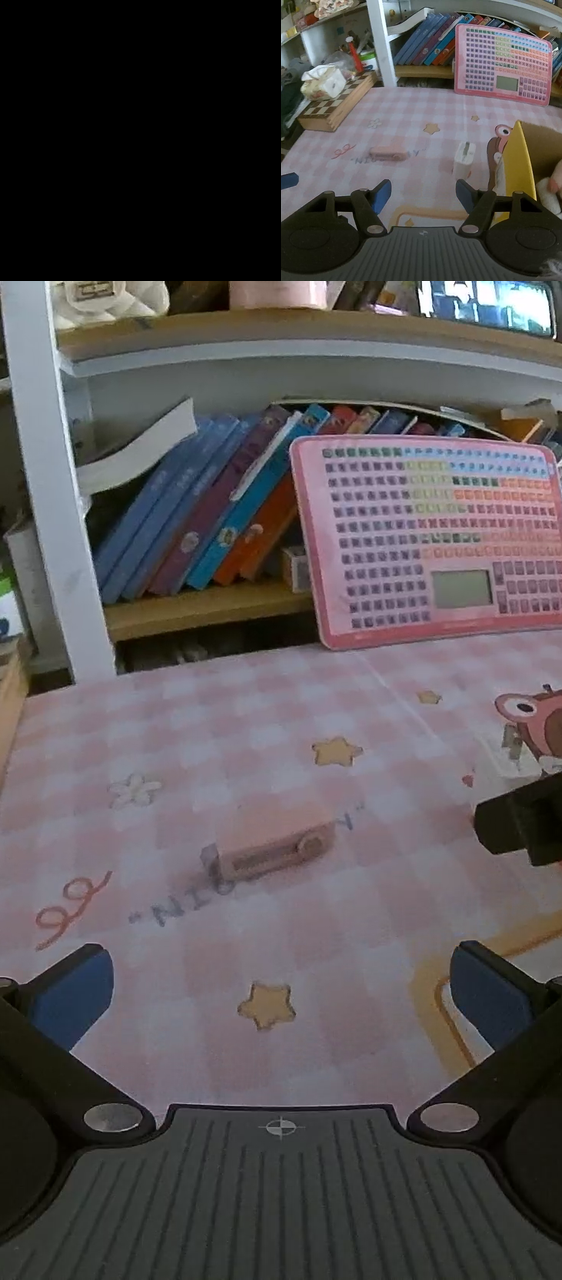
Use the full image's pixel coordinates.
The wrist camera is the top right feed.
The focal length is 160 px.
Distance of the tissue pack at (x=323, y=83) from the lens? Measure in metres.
0.366 m
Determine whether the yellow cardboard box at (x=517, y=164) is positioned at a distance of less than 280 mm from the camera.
yes
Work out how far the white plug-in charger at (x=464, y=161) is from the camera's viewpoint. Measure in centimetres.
23.1 cm
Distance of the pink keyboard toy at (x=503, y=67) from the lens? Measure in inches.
15.3 in
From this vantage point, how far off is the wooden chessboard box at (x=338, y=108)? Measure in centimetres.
38.5 cm
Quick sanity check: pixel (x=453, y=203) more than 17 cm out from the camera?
yes
